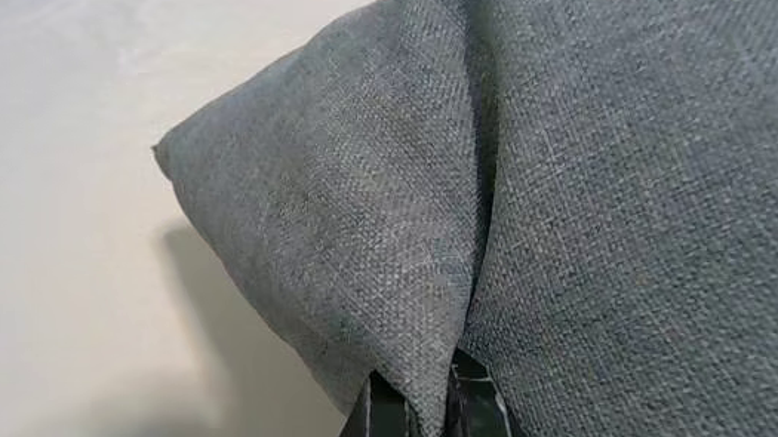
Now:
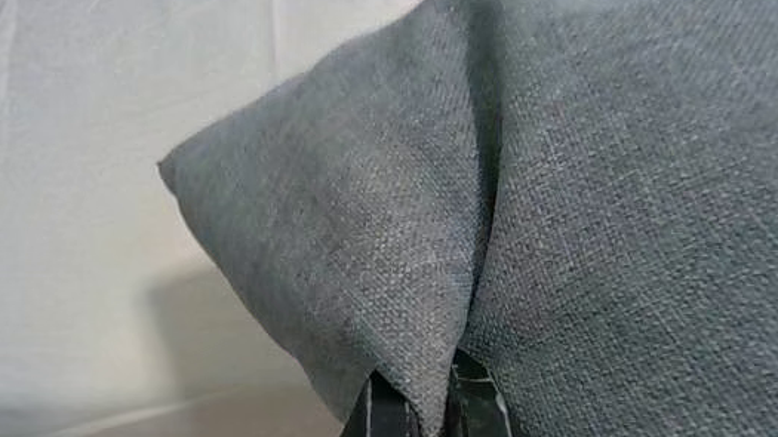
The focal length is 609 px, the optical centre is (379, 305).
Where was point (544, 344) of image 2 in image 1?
moved
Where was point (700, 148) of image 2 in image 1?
moved
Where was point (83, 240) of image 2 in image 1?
out of view
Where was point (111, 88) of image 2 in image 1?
out of view
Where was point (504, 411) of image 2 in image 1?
on the gripper
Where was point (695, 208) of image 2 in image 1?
moved
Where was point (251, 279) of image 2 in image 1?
moved
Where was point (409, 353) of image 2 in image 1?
moved
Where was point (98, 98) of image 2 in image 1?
out of view
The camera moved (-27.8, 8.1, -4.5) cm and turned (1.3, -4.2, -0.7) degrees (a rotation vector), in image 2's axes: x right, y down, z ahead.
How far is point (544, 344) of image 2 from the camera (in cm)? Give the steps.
In image 1: it moved, so can't triangulate
Estimated depth ≈ 9.5 cm
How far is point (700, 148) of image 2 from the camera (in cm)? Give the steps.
In image 1: it moved, so can't triangulate
Estimated depth ≈ 9.2 cm
